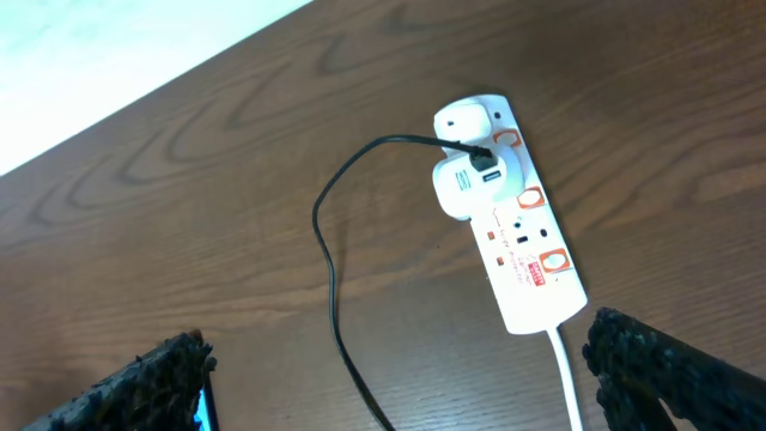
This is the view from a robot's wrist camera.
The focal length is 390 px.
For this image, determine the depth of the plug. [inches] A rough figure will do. About 12 in.
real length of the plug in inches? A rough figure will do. About 3 in.
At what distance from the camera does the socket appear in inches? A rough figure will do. About 12 in.
